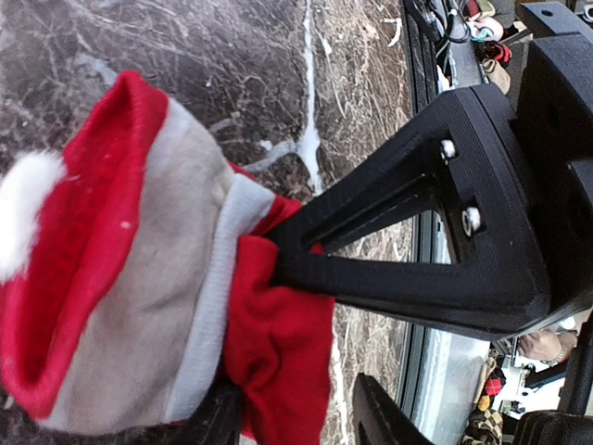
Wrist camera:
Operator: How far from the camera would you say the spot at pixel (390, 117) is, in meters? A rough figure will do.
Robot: 0.19 m.
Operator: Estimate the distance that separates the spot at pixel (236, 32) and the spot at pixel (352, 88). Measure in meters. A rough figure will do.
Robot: 0.08 m.
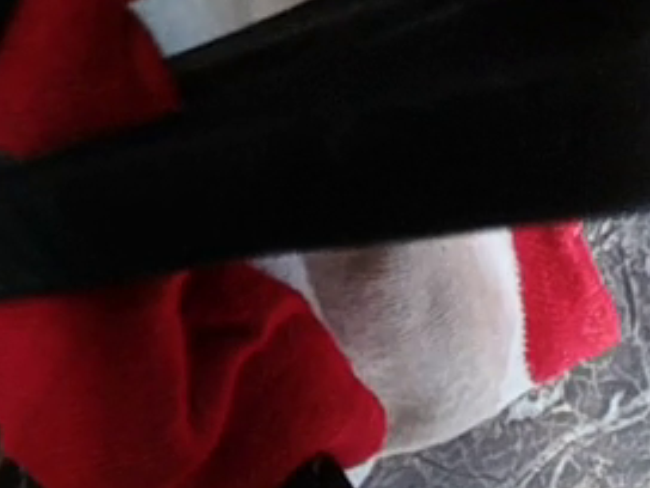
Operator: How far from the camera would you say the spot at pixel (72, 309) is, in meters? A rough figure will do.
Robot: 0.07 m.
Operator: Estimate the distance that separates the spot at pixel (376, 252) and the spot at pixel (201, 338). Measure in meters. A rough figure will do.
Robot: 0.03 m.
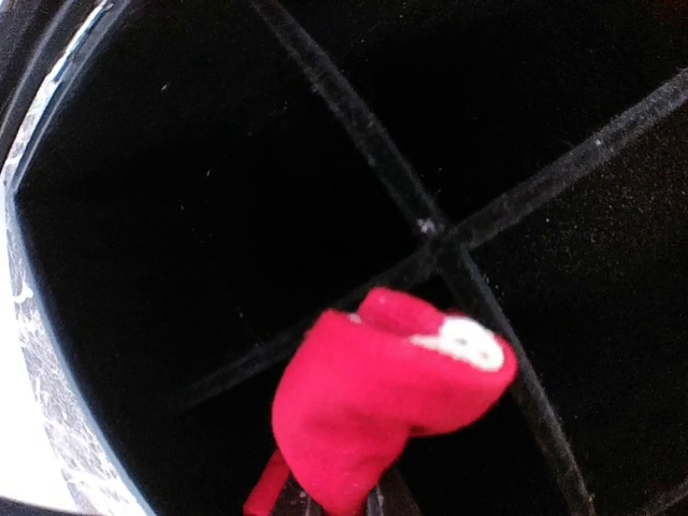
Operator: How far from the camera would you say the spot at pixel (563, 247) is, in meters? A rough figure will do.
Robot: 0.10 m.
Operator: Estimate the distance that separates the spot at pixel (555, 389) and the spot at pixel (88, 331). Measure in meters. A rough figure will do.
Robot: 0.14 m.
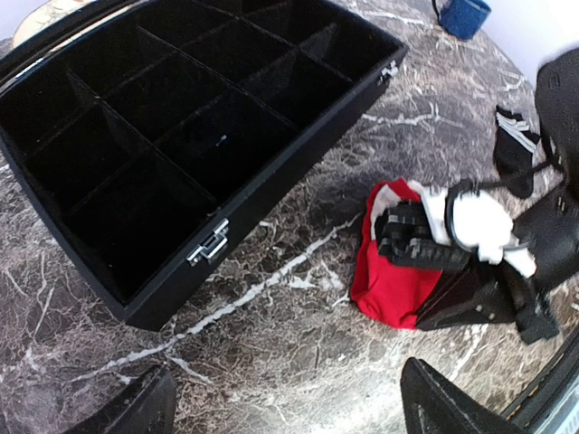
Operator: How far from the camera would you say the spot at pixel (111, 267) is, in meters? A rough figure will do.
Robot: 0.21 m.
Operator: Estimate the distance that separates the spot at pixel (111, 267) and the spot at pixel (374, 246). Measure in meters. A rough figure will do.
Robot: 0.20 m.
